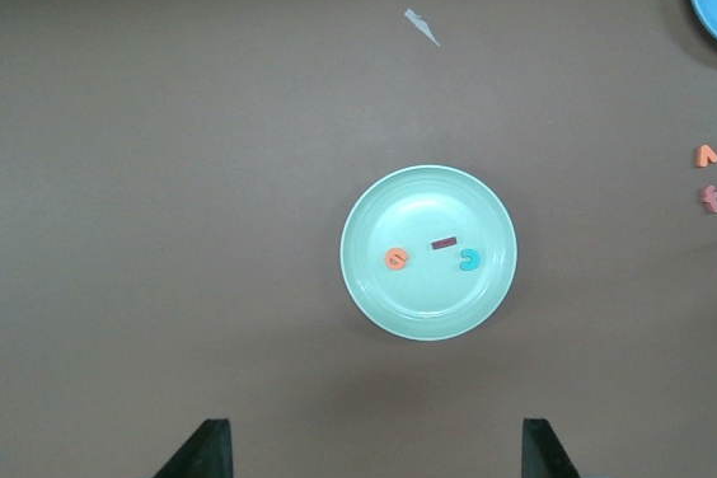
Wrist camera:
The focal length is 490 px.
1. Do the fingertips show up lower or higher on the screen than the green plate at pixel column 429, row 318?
In the photo, the fingertips appear lower than the green plate at pixel column 429, row 318.
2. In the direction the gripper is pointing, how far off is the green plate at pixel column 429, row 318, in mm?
The remaining forward travel before the fingers are even with the green plate at pixel column 429, row 318 is 406 mm.
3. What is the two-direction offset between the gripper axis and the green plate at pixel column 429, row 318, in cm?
To line the gripper up with the green plate at pixel column 429, row 318 in its own frame, it should move 3.2 cm to the right and 6.1 cm down.
